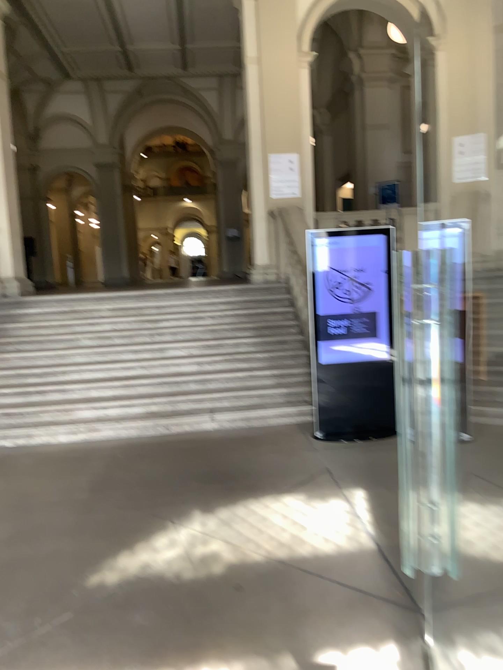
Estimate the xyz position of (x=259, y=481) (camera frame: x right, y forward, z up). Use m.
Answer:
(0.06, 4.00, -1.10)

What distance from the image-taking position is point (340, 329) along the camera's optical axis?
4938mm

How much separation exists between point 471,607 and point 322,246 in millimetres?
3146

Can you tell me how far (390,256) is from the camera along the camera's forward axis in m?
4.88

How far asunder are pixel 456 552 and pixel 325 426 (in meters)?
2.19

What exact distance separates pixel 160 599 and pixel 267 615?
0.52 m

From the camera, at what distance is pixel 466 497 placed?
3559 millimetres

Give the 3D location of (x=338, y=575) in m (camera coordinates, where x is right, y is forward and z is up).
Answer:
(0.43, 2.72, -1.21)

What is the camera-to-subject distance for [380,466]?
13.6 ft

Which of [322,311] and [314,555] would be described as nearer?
[314,555]

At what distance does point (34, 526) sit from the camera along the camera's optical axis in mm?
3482

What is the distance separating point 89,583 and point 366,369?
291cm

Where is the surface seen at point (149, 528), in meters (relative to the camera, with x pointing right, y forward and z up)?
(-0.61, 3.35, -1.20)

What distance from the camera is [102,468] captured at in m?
4.45

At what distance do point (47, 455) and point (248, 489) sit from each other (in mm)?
1951

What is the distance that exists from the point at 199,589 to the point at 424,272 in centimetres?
183

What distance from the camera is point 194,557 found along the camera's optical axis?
2971mm

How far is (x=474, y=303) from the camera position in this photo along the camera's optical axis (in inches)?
180

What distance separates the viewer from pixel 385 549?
9.61ft
